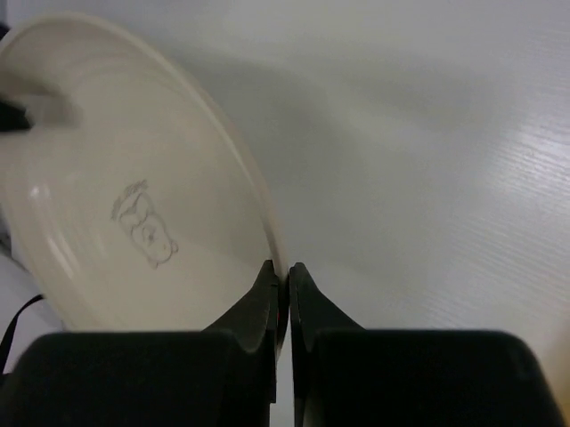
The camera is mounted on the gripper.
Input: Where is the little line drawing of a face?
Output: On the pale round plate
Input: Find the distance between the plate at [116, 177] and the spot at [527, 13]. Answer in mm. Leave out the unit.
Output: 257
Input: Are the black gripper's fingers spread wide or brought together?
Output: They are brought together, with the rim of the plate between them.
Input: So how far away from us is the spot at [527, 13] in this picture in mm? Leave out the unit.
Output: 209
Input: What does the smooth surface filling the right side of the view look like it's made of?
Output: Possibly metal or glossy laminate
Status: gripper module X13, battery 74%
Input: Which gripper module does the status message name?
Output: X13
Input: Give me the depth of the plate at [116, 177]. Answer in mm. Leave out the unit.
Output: 184
